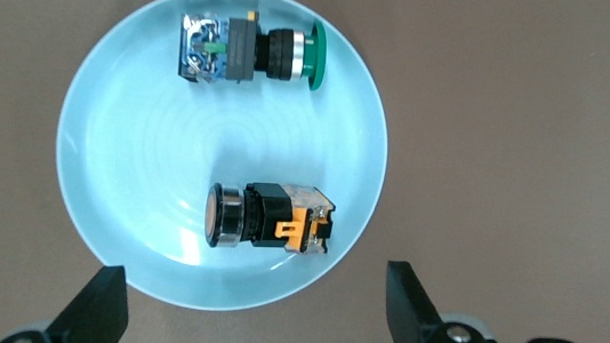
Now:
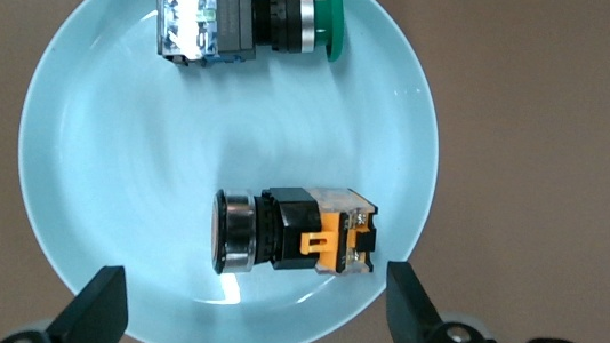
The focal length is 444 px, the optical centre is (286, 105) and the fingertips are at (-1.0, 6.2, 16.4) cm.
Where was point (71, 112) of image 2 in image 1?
[98, 111]
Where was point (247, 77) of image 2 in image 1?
[243, 93]
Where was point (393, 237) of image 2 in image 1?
[345, 227]
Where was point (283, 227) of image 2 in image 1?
[264, 216]
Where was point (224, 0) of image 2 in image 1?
[234, 38]
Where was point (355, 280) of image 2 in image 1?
[313, 258]
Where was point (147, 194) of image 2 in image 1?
[155, 179]
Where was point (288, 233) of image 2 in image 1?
[267, 221]
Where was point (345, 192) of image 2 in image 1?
[311, 190]
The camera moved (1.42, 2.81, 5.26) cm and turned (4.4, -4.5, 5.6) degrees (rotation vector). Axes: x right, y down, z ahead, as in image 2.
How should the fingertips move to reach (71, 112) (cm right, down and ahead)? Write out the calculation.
In image 1: (98, 111)
Lens distortion: small
With the camera's turn undone = (98, 111) rotated by (-4.4, 4.5, -5.6) degrees = (140, 161)
Disparity in x = 140 - 71 = 69 px
Pixels from centre = 140 - 286 = -146 px
Depth = (focal length * move right - pixels from centre * move ahead) / disparity = (444 * 1.42 - (-146) * 5.26) / 69 = (630.48 - (-767.96)) / 69 = 1398.44 / 69 = 20.3 cm
Right of the camera = (x - centre x) * depth / focal length = (71 - 286) * 20.3 / 444 = -9.8 cm
Down from the camera = (y - centre y) * depth / focal length = (112 - 105) * 20.3 / 444 = 0.3 cm
Offset = (right, down, depth) - fingertips = (-9.8, 0.3, 20.3) - (-1.0, 6.2, 16.4) = (-8.8, -5.9, 3.9) cm
Between the fingers? no
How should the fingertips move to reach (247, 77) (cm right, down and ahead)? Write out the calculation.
In image 1: (243, 93)
Lens distortion: small
With the camera's turn undone = (243, 93) rotated by (-4.4, 4.5, -5.6) degrees = (279, 130)
Disparity in y = 130 - 77 = 53 px
Pixels from centre = 130 - 105 = 25 px
Depth = (focal length * move down - pixels from centre * move ahead) / disparity = (444 * 2.81 - 25 * 5.26) / 53 = (1247.64 - 131.5) / 53 = 1116.14 / 53 = 21.1 cm
Right of the camera = (x - centre x) * depth / focal length = (247 - 286) * 21.1 / 444 = -1.9 cm
Down from the camera = (y - centre y) * depth / focal length = (77 - 105) * 21.1 / 444 = -1.3 cm
Offset = (right, down, depth) - fingertips = (-1.9, -1.3, 21.1) - (-1.0, 6.2, 16.4) = (-0.9, -7.5, 4.7) cm
Between the fingers? no
